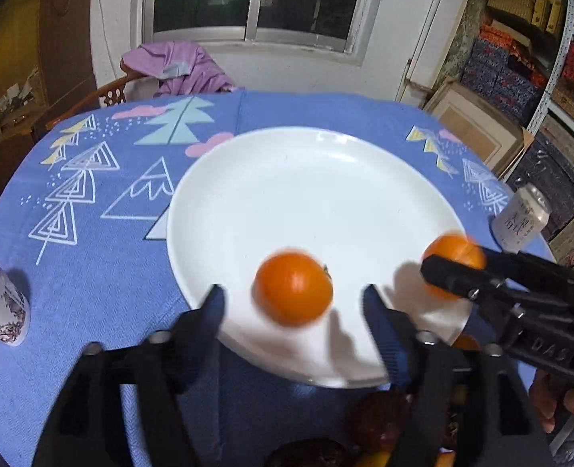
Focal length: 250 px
Of the surface at (501, 240) and the blue-clothed bench at (97, 304), the camera is farther from the surface at (501, 240).
The camera depth at the white plate at (317, 188) is 23.9cm.
The distance from the white plate at (317, 188) to the blue-clothed bench at (97, 304) is 22.2cm.
The camera is separated from the surface at (307, 86) by 110.8cm.
In camera coordinates, the surface at (219, 315) has a depth of 10.0cm.
Of the surface at (116, 312) and the surface at (371, 78), nearest the camera position is the surface at (116, 312).
The camera is separated from the surface at (213, 389) by 12.3cm.
The straight-line distance between the surface at (501, 240) and the surface at (116, 312) is 42.6cm.
